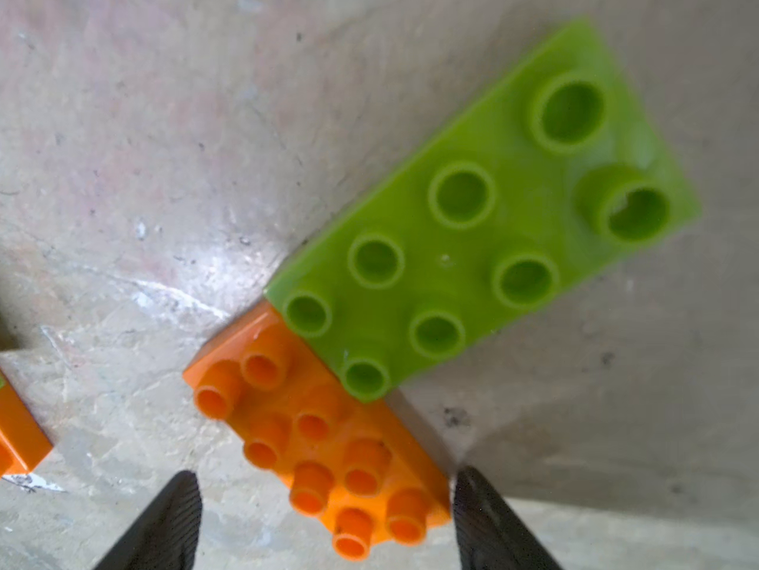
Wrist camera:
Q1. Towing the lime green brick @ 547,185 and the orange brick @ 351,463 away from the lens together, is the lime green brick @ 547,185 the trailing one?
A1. yes

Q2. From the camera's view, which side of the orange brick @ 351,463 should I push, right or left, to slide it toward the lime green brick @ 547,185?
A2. left

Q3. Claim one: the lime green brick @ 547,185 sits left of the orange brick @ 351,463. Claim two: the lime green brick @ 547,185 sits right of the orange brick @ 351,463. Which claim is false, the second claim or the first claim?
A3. the first claim

